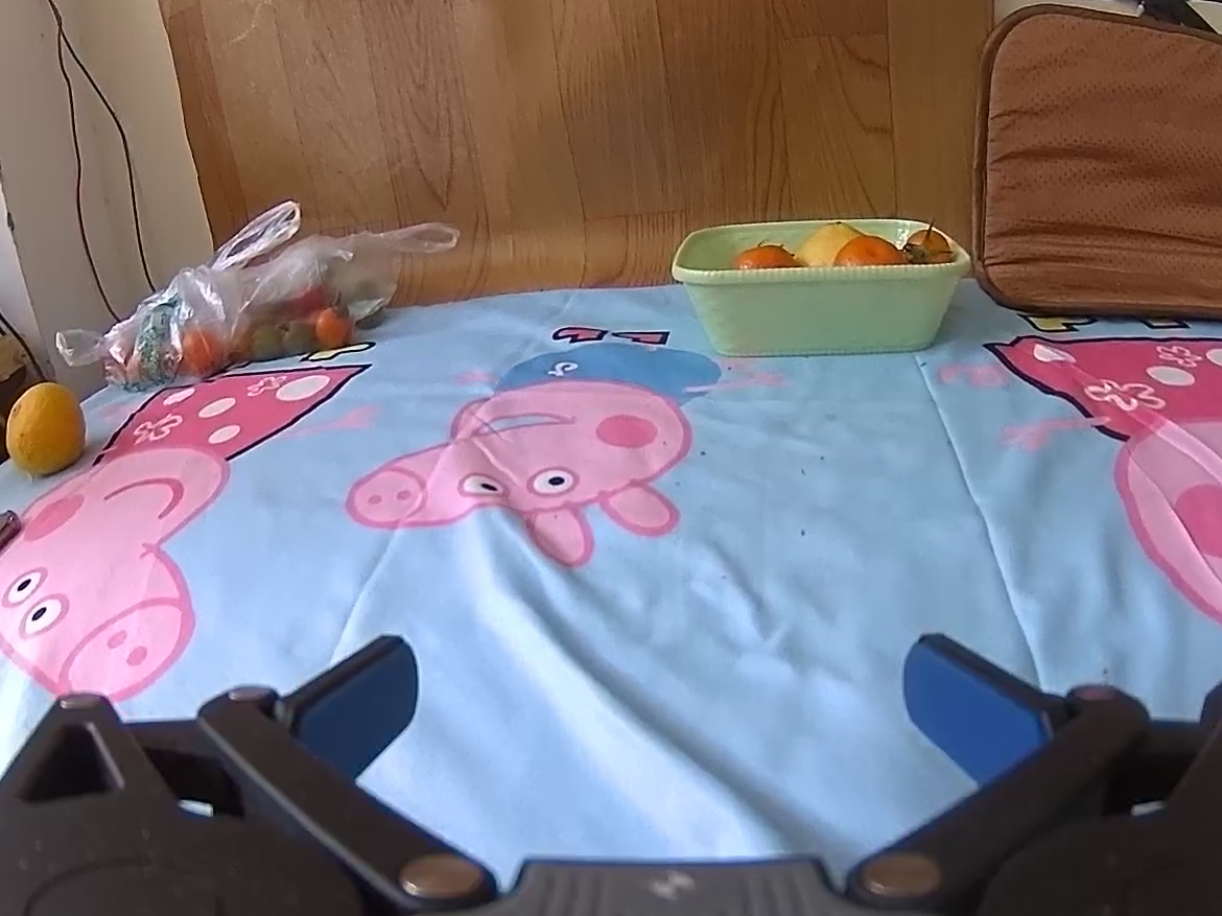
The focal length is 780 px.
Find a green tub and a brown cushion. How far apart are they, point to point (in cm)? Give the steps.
Green tub: at (820, 304), depth ≈ 41.4 cm
Brown cushion: at (1165, 173), depth ≈ 52.9 cm
Gap in the image plane ≈ 37.0 cm
Depth gap = 52.9 - 41.4 = 11.5 cm
Straight-line distance = √(gap in the image plane² + depth gap²) = √(37.0² + 11.5²) = 38.7 cm
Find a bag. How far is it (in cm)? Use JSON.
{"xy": [256, 304], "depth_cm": 54.0}
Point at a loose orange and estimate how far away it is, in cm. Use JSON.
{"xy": [44, 429], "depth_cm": 39.6}
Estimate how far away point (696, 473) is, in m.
0.332
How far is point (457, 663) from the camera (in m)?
0.245
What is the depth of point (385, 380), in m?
0.471
